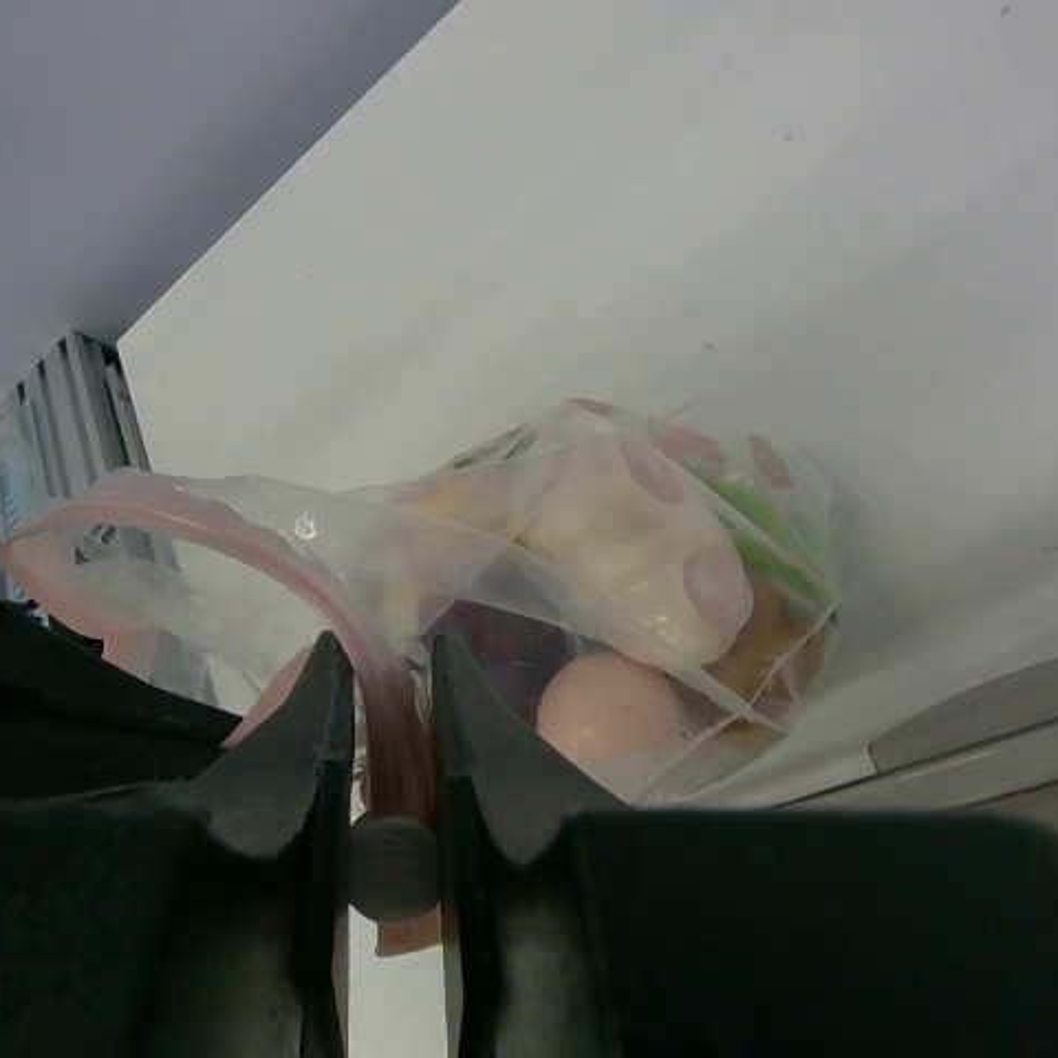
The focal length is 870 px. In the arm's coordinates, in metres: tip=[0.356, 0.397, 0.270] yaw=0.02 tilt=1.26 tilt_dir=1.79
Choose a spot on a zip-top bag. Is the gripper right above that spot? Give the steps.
Zip-top bag: at (644, 530)
Where the gripper would land: (655, 728)
Gap right in the image: about 0.007 m
Gap up in the image: about 0.058 m
Image right, in the arm's axes = (cos(yaw), sin(yaw)) = (cos(0.02), sin(0.02)) = (1.000, 0.020)
Image up, in the arm's axes = (-sin(yaw), cos(yaw)) = (-0.020, 1.000)
Move = gap right * image right + gap up * image up = 0.007 * (1.000, 0.020) + 0.058 * (-0.020, 1.000) = (0.006, 0.058) m
New position = tip + move = (0.356, 0.397) + (0.006, 0.058) = (0.362, 0.455) m
Distance to move = sqrt(0.006^2 + 0.058^2) = 0.058 m
Lined up (within 0.02 m)? 0.058 >= 0.02, so no
